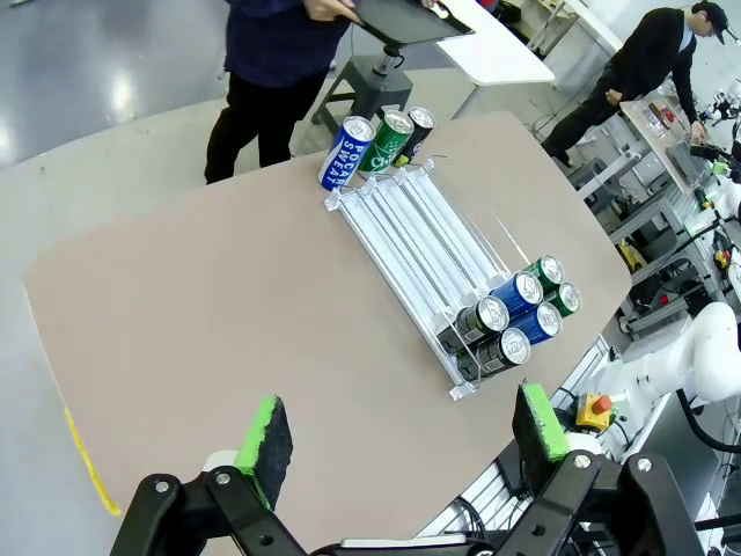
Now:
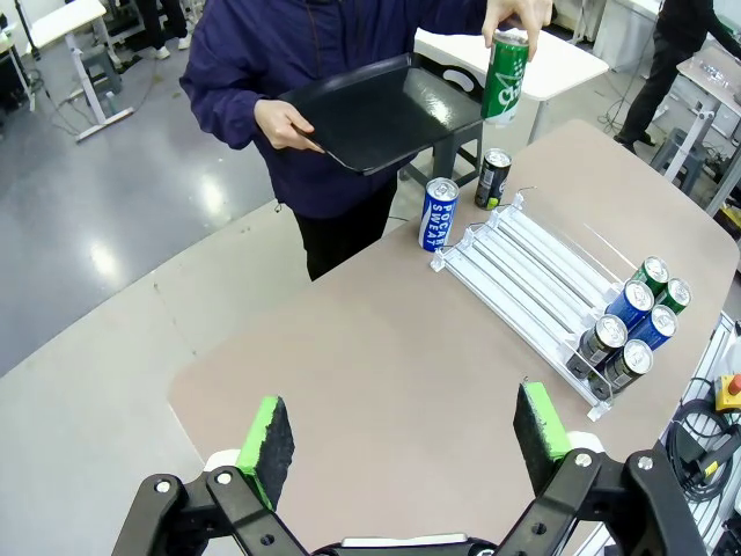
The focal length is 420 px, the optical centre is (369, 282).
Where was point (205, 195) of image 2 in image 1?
[115, 88]
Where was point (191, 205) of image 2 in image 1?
[99, 95]
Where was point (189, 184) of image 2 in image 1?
[103, 74]
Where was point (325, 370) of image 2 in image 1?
[190, 282]
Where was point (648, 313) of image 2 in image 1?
[535, 307]
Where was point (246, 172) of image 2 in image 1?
[161, 74]
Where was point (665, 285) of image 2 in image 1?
[556, 286]
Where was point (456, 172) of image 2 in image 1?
hidden
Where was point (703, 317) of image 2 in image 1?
[585, 330]
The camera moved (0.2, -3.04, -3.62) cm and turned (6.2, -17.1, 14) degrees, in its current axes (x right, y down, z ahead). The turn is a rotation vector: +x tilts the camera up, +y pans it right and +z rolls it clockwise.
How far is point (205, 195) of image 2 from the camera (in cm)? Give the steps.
In image 1: (115, 88)
Lens distortion: too large to triangulate
Depth ≈ 202.1 cm
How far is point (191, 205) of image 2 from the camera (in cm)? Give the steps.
In image 1: (99, 95)
Lens distortion: too large to triangulate
Depth ≈ 198.0 cm
